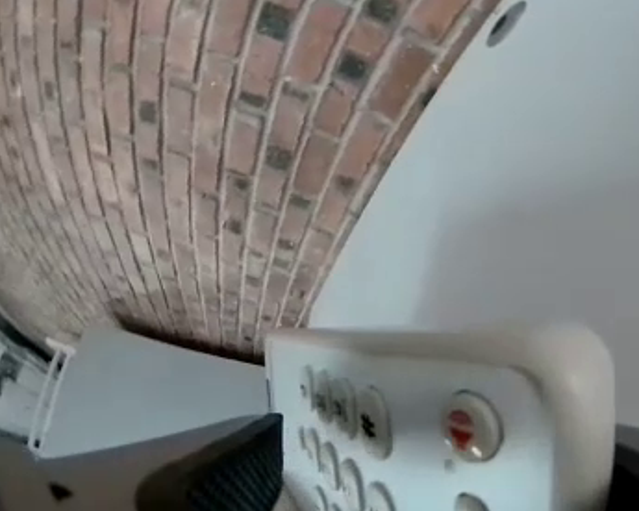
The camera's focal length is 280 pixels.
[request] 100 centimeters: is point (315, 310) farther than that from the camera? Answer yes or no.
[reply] No.
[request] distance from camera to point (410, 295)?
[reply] 23.9 centimeters.
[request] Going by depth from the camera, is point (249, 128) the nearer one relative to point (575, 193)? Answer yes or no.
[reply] No.
